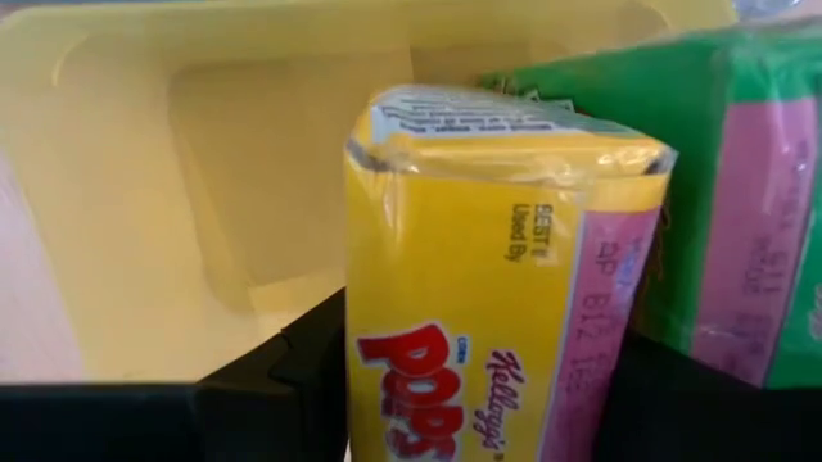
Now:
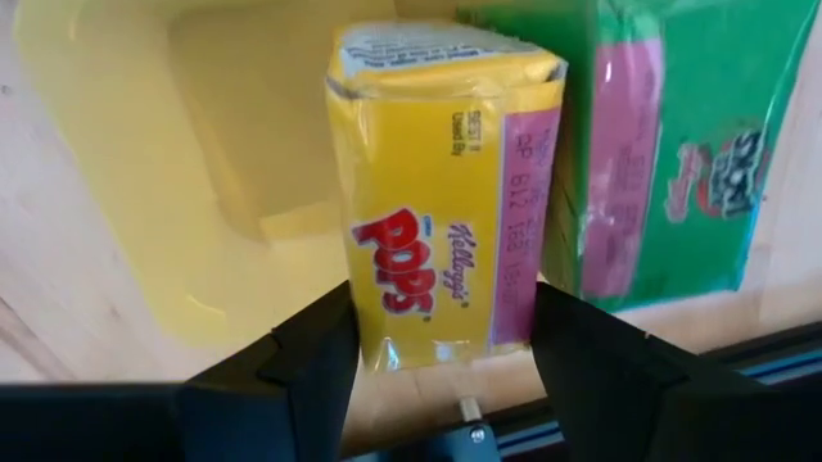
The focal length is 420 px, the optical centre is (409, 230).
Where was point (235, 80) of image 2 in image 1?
[239, 135]
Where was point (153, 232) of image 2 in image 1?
[125, 299]
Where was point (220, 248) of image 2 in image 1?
[201, 320]
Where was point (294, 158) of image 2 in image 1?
[296, 223]
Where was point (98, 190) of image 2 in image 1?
[68, 247]
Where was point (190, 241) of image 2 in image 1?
[167, 311]
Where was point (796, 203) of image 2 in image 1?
out of view
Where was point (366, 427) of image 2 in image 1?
out of view
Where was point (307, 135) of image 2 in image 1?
[313, 199]
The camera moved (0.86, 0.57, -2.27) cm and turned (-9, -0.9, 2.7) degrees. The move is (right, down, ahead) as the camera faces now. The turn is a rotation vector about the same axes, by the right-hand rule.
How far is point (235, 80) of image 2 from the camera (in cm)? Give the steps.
Same point in image 1: (239, 135)
Lens distortion: small
Corrected for the turn = (239, 135) rotated by (9, 0.9, -2.7) degrees = (233, 72)
Disparity in y = 72 - 80 = -8 px, too small to triangulate
Depth: about 18.0 cm
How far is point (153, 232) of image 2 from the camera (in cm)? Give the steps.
Same point in image 1: (125, 299)
Lens distortion: small
Corrected for the turn = (125, 299) rotated by (9, 0.9, -2.7) degrees = (141, 245)
Disparity in y = 245 - 232 = 13 px
Pixels from centre = 245 - 230 = 15 px
Depth = (focal length * move down - pixels from centre * move ahead) / disparity = (420 * 0.57 - 15 * (-2.27)) / 13 = (239.4 - (-34.05)) / 13 = 273.45 / 13 = 21.0 cm
